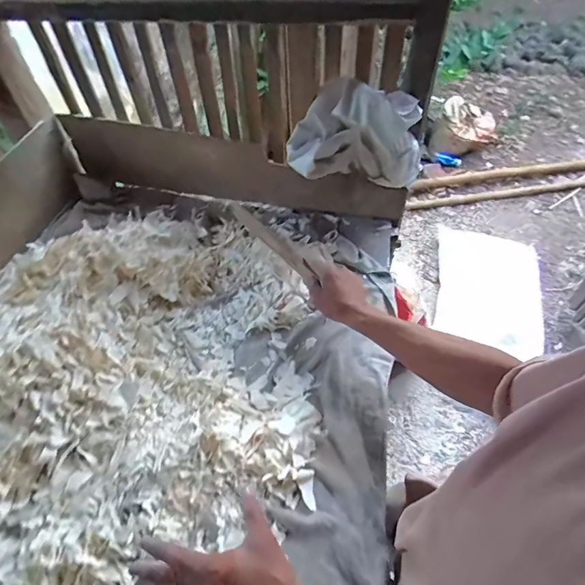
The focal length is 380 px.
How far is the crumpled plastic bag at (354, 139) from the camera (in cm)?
72.7
